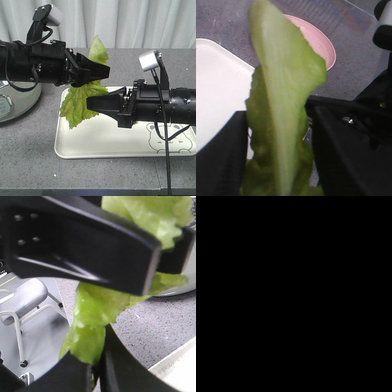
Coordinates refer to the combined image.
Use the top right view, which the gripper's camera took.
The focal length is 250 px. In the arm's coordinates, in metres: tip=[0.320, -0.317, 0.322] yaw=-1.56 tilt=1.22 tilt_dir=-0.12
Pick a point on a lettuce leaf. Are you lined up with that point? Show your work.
Lettuce leaf: pixel (279, 93)
Going straight down, the gripper lands at: (278, 126)
Offset right in the picture ≈ -0.009 m
Offset up in the picture ≈ -0.002 m
Picture right, in the arm's axes = (cos(yaw), sin(yaw)) = (cos(-1.56), sin(-1.56)) = (0.011, -1.000)
Picture up, in the arm's axes = (-sin(yaw), cos(yaw)) = (1.000, 0.011)
Move = offset right × picture right + offset up × picture up = -0.009 × (0.011, -1.000) + (-0.002) × (1.000, 0.011) = (-0.002, 0.009) m
Target = tip + move = (0.320, -0.317) + (-0.002, 0.009) = (0.318, -0.308) m
Distance to move = √((-0.002)² + 0.009²) = 0.009 m
Lined up (within 0.02 m)? 0.009 < 0.02, so yes
